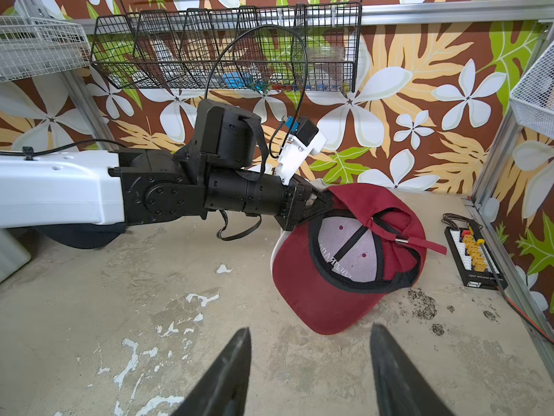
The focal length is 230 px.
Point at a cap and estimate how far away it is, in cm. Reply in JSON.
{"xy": [353, 254], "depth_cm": 46.4}
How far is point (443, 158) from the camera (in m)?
0.637
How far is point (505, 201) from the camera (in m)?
0.574
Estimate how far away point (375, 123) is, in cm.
62.0
